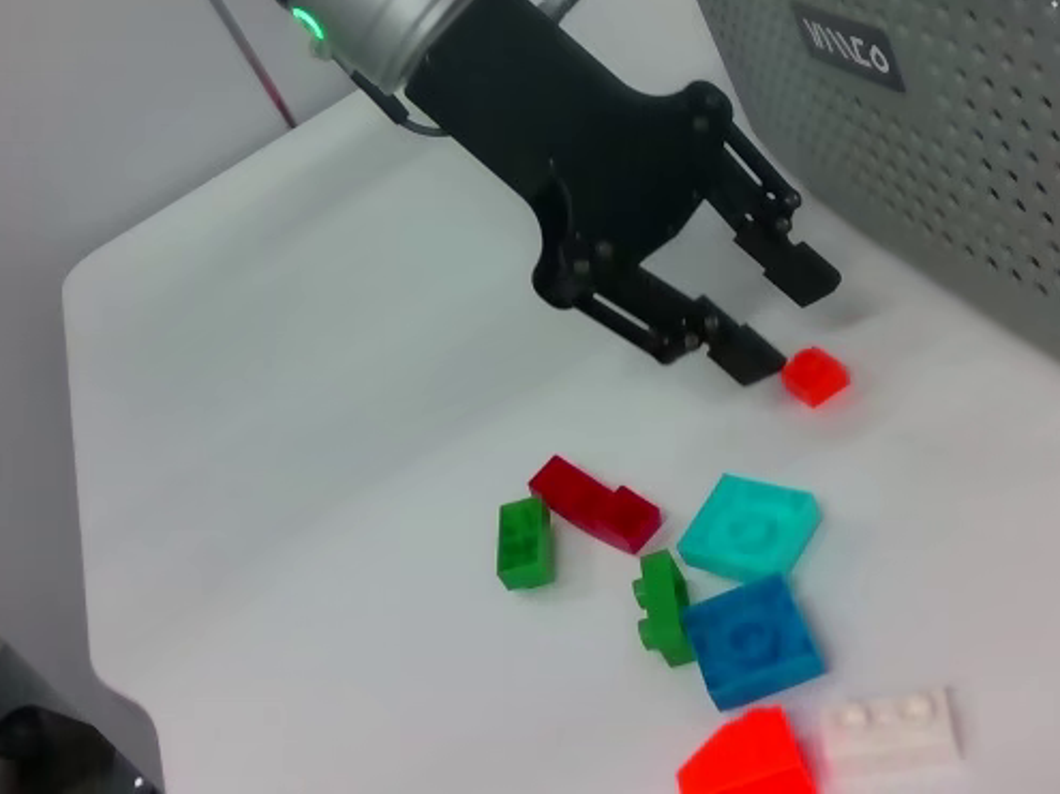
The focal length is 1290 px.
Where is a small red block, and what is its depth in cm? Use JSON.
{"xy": [814, 375], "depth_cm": 43.9}
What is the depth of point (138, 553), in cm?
56.2
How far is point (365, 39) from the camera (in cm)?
39.3
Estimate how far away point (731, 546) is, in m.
0.40
